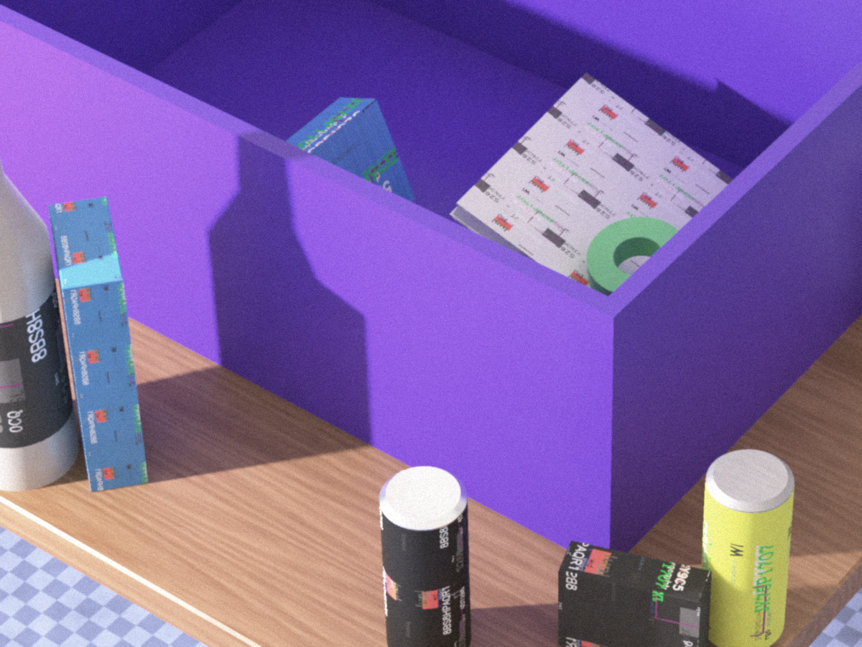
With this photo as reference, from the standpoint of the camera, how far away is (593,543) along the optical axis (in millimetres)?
1998

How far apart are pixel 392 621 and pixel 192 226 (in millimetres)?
323

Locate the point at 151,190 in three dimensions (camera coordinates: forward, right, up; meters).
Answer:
(2.089, -0.187, 0.089)

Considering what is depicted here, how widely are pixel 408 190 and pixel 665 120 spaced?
0.689ft

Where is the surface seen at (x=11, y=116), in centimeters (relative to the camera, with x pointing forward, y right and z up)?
(214.7, -28.8, 14.2)

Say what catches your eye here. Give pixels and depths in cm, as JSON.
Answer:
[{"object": "can", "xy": [425, 558], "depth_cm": 187.3}]

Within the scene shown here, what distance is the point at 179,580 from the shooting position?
2009 millimetres

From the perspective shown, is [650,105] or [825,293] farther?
[650,105]

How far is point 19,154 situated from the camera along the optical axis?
7.114 ft

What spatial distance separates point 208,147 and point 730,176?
0.452 m

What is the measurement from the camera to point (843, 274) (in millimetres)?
2122

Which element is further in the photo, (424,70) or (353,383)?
(424,70)

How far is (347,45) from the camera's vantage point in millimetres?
2418

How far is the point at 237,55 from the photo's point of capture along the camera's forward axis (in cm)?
241.2

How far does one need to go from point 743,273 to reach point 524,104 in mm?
416

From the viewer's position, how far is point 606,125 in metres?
2.175

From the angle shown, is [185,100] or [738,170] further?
[738,170]

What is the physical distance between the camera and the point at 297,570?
79.23 inches
